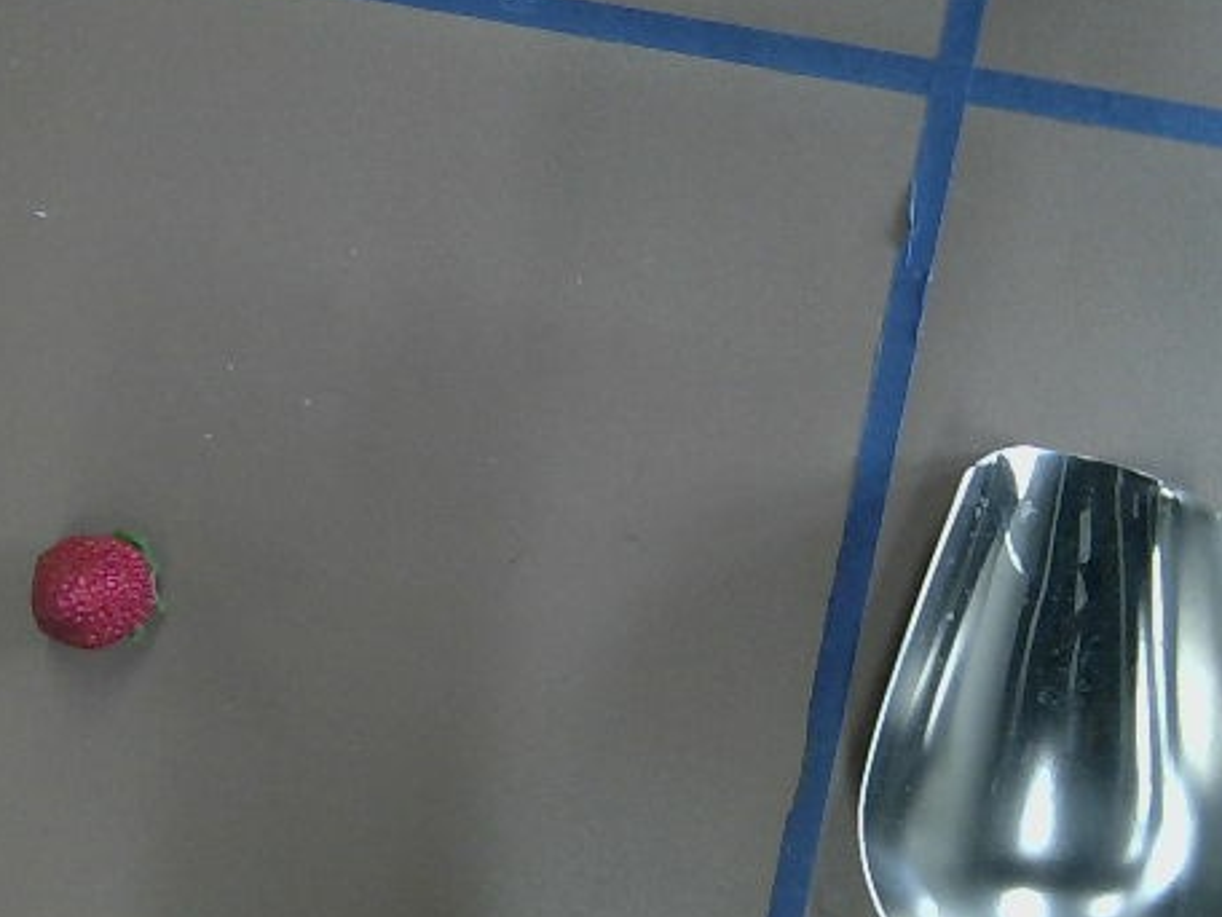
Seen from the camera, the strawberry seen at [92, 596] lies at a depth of 32.3 cm.
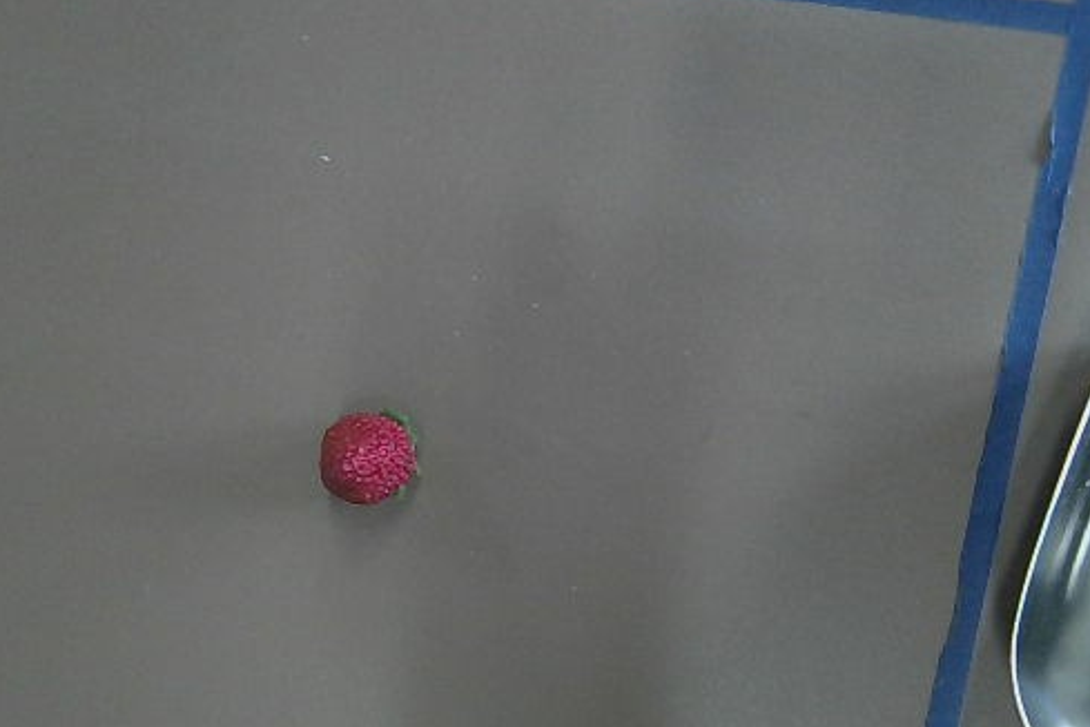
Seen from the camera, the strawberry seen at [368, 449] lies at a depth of 33.6 cm.
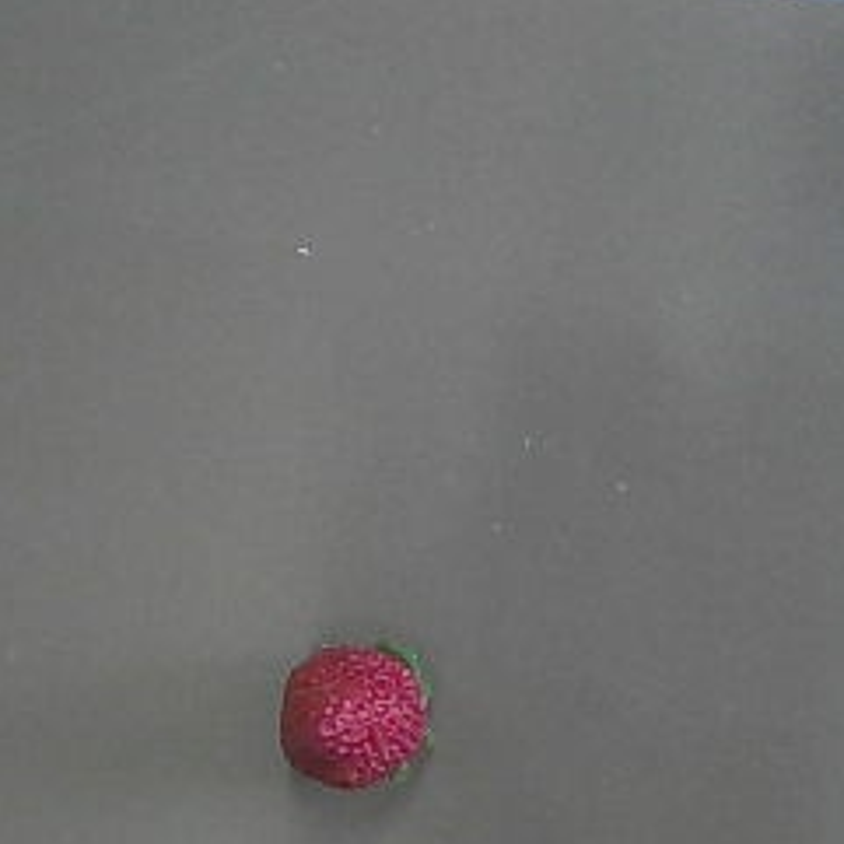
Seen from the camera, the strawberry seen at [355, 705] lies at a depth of 33.7 cm.
